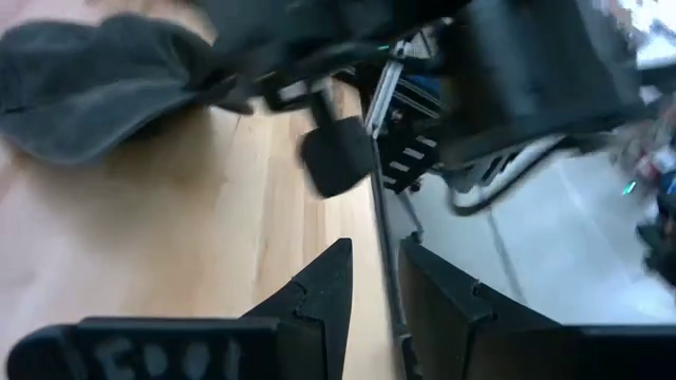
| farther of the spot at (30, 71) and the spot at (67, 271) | spot at (30, 71) |
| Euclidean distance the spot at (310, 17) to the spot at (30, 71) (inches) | 10 |
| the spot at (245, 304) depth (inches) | 11 |
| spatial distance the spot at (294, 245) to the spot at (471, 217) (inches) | 79 |
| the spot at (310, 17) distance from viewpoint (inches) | 6 |
